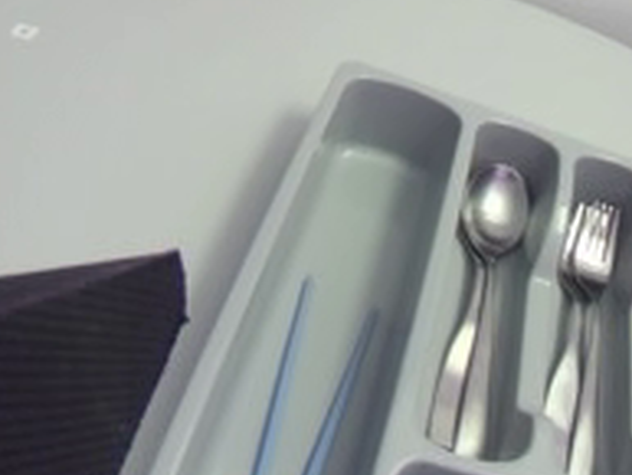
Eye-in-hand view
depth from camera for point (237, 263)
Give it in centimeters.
41.1 centimeters
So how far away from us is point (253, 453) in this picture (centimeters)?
33.6 centimeters
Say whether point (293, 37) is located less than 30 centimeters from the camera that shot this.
No
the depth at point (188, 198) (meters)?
0.436 meters
